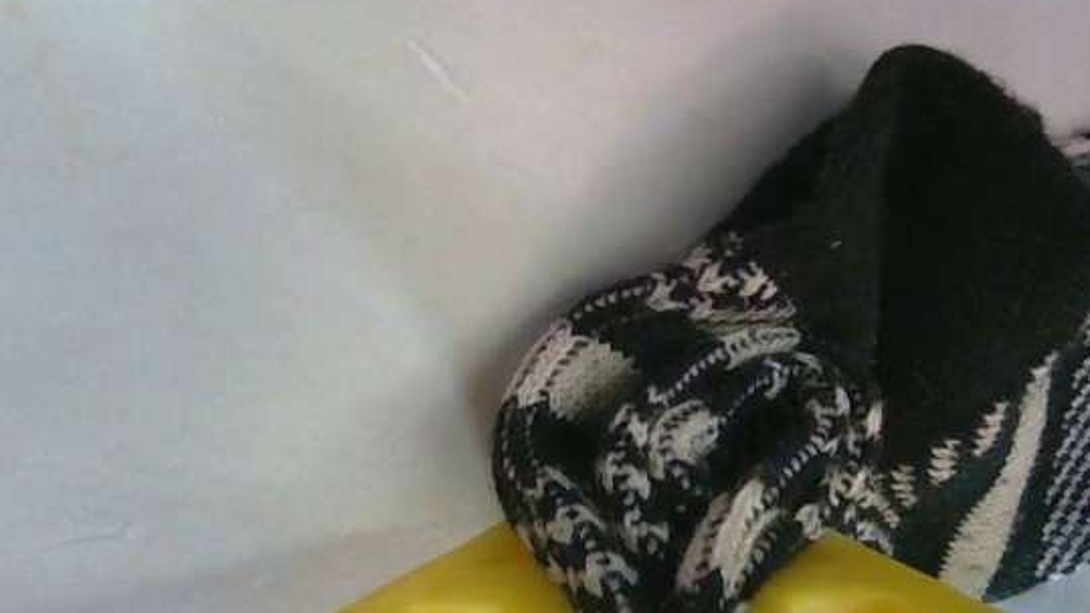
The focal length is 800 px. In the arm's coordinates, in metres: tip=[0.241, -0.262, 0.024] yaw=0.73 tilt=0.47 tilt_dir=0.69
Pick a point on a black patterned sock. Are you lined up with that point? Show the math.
Black patterned sock: pixel (915, 355)
Spot straight below the gripper: (634, 517)
Gap right in the picture: about 0.029 m
Gap up in the picture: about 0.024 m
Picture right, in the arm's axes = (cos(yaw), sin(yaw)) = (cos(0.73), sin(0.73)) = (0.745, 0.667)
Picture up, in the arm's axes = (-sin(yaw), cos(yaw)) = (-0.667, 0.745)
Move = gap right * picture right + gap up * picture up = 0.029 * (0.745, 0.667) + 0.024 * (-0.667, 0.745) = (0.006, 0.037) m
Goal = tip + move = (0.241, -0.262) + (0.006, 0.037) = (0.247, -0.225) m
Distance to move = sqrt(0.006^2 + 0.037^2) = 0.037 m
Lined up (within 0.02 m)? 0.037 >= 0.02, so no
